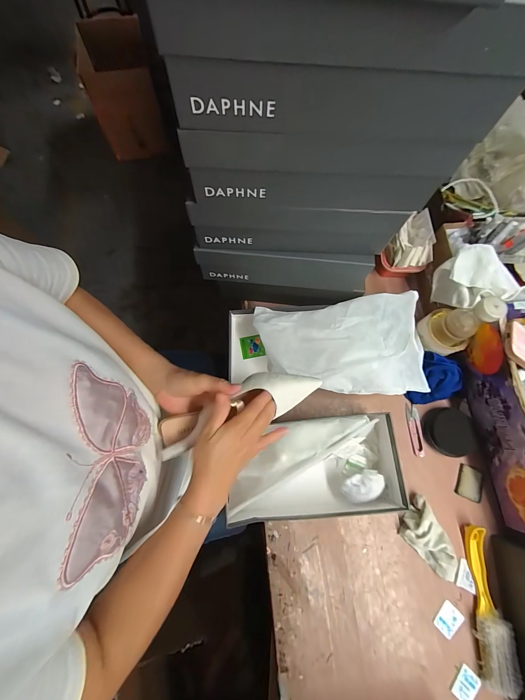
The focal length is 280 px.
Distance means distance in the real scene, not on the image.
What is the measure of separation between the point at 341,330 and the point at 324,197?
0.246m

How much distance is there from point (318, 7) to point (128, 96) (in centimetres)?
159.3

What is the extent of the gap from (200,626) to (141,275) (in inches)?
55.18

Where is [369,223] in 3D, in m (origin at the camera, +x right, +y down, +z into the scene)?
(0.150, -0.177, 0.387)

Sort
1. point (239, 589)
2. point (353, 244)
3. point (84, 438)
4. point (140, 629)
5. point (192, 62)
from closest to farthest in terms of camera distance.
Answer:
1. point (192, 62)
2. point (84, 438)
3. point (140, 629)
4. point (353, 244)
5. point (239, 589)

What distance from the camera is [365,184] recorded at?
0.326 meters

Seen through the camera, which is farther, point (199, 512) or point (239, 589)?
point (239, 589)

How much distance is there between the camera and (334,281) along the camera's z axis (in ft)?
1.678

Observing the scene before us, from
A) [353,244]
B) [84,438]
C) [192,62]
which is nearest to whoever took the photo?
[192,62]

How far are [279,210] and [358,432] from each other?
0.373 m

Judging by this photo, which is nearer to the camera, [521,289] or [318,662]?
[318,662]

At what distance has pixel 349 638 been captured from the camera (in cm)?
46.9

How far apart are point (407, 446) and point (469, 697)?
1.257ft

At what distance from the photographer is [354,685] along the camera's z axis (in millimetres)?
449

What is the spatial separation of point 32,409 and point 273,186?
329mm

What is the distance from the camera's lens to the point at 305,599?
0.476 m

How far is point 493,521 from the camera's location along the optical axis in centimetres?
52.6

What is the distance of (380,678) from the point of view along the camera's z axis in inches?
17.62

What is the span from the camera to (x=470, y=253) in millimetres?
543

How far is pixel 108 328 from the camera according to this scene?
386 mm

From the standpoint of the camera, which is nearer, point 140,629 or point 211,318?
point 140,629

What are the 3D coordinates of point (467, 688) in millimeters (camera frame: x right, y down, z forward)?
(332, 547, 449)

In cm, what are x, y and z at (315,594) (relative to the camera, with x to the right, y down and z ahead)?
(9.2, 42.4, 48.0)
